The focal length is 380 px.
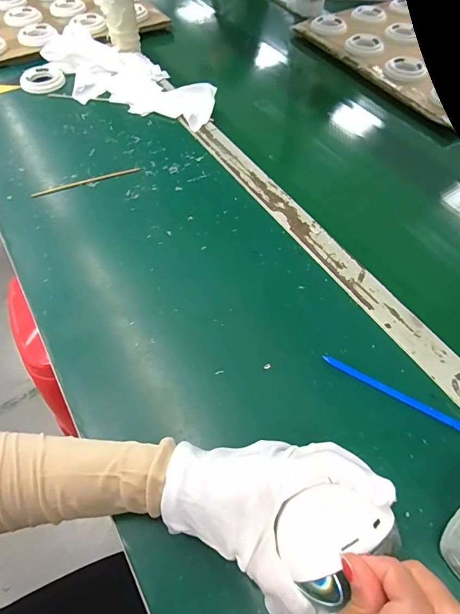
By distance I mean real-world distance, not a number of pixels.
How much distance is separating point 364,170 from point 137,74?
0.779 metres

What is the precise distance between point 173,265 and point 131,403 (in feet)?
0.554

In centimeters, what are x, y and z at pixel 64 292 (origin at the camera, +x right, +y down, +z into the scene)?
(-18.2, -1.7, 41.9)

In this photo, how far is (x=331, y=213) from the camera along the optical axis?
1307mm

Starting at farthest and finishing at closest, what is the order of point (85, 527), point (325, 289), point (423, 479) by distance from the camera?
point (85, 527) > point (325, 289) > point (423, 479)

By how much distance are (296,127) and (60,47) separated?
0.745 m

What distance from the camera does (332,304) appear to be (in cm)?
40.9

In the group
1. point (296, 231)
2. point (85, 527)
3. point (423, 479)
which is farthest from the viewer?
point (85, 527)

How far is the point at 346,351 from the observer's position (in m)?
0.379

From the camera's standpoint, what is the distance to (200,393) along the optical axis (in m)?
0.349

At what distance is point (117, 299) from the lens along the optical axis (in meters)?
0.414

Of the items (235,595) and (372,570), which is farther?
(235,595)

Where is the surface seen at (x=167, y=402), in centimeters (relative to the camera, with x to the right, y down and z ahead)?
(-5.6, 8.6, 34.3)

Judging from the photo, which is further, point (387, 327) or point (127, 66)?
point (127, 66)

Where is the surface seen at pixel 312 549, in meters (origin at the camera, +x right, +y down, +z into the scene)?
(0.050, 0.146, 0.229)

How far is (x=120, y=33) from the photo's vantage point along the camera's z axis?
707 mm

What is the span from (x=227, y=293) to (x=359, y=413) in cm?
17.9

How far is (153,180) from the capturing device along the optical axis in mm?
535

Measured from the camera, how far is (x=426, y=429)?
33.4cm

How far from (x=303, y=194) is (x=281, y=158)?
147 mm

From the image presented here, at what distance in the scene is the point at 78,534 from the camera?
3.197 ft

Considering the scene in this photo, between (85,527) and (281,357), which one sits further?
(85,527)

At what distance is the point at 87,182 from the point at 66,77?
0.999ft
